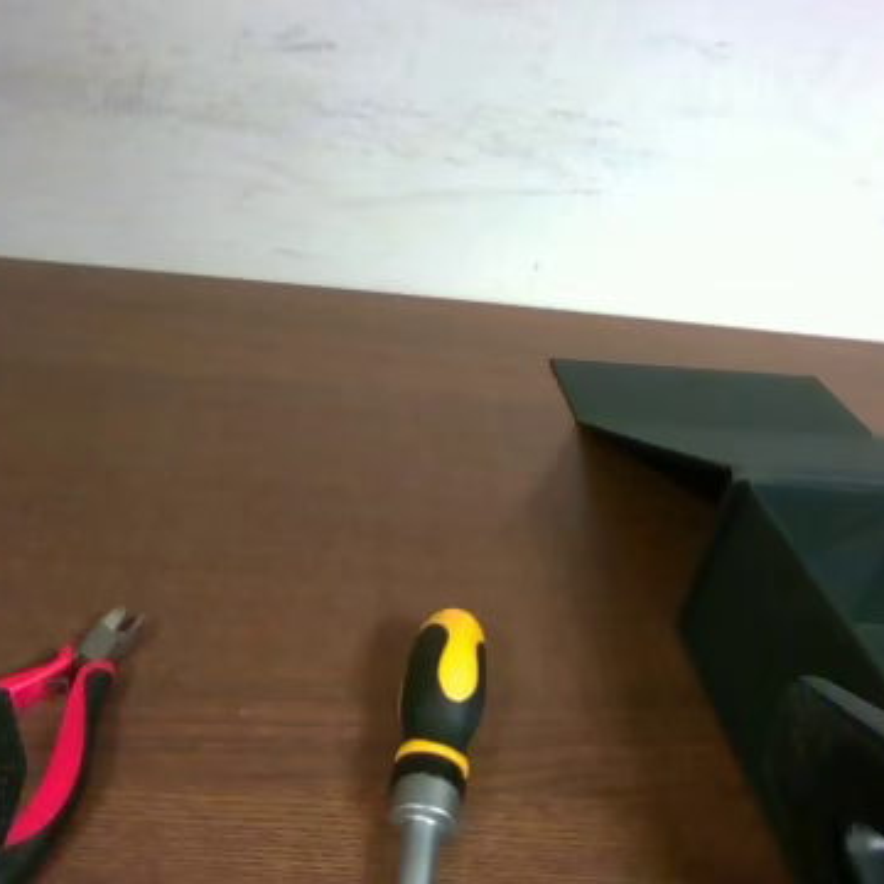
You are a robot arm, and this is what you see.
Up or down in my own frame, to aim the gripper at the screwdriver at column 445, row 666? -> down
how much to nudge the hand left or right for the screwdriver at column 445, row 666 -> right: 16 millimetres
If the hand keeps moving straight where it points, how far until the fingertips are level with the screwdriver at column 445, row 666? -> 146 millimetres
